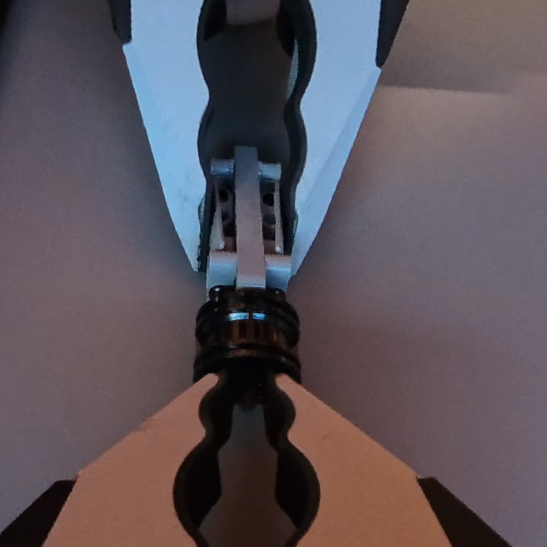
Question: Compute the depth of the spot at (100, 186) in camera coordinates.
Answer: Roughly 8.1 inches

Question: Find the depth of the spot at (373, 139).
Answer: Roughly 9.5 inches

Question: Which one's nearer, the spot at (244, 385) or the spot at (434, 518)?
Answer: The spot at (434, 518)

Question: How far are the spot at (434, 518) and the spot at (373, 139) from each other?
Answer: Roughly 7.2 inches

Question: Pick the nearer of the spot at (321, 120) and the spot at (472, 537).
Answer: The spot at (472, 537)

Question: Give the 3D distance separating the spot at (321, 120) and the spot at (244, 385).
Answer: Roughly 3.3 inches

